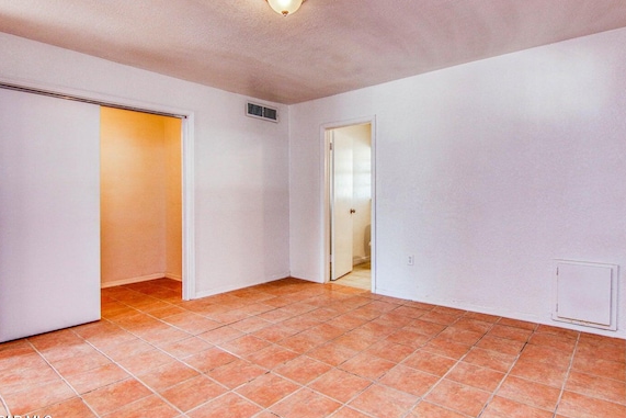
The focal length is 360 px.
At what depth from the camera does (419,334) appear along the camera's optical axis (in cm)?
294

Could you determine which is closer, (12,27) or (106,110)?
(12,27)

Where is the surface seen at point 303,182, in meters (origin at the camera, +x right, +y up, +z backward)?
(-0.13, 0.36, -4.92)

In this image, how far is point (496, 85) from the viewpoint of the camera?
3.25 meters

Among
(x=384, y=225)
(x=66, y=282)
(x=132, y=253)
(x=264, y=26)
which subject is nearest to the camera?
(x=264, y=26)

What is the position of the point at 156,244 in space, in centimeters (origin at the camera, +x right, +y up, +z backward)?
(-221, -50, -521)

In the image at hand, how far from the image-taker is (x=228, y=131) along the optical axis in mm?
4368

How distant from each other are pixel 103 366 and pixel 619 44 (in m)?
4.41

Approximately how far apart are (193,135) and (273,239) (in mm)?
1692

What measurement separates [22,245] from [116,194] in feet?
6.17

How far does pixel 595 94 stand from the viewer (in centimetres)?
279

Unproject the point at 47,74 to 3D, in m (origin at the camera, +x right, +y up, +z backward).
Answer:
(-2.17, 1.11, -3.06)

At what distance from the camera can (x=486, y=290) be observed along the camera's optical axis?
3370 millimetres

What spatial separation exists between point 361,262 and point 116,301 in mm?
3680

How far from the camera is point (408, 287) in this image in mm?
3902

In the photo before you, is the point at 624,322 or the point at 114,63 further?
the point at 114,63

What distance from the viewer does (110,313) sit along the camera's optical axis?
364 centimetres

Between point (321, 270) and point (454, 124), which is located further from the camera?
point (321, 270)

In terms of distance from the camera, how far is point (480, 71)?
3332 millimetres

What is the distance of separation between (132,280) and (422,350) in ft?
13.0

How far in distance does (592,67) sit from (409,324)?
2.57 meters

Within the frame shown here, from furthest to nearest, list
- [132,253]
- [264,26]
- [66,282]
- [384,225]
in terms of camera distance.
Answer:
1. [132,253]
2. [384,225]
3. [66,282]
4. [264,26]

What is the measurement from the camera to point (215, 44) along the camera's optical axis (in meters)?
3.00
